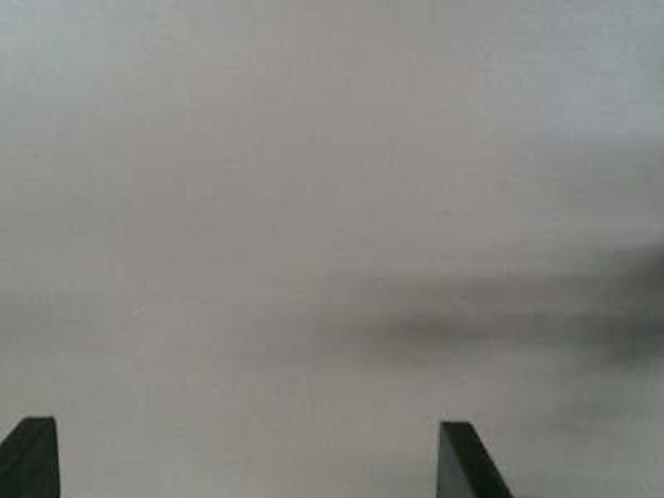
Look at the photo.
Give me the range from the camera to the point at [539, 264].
57.9 centimeters.
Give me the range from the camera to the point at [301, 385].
60.0 centimeters.
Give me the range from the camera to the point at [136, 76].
53.0 centimeters.
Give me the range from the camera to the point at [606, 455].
62.4 centimeters.
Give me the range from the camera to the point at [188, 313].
58.1 centimeters.
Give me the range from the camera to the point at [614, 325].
59.5 centimeters.
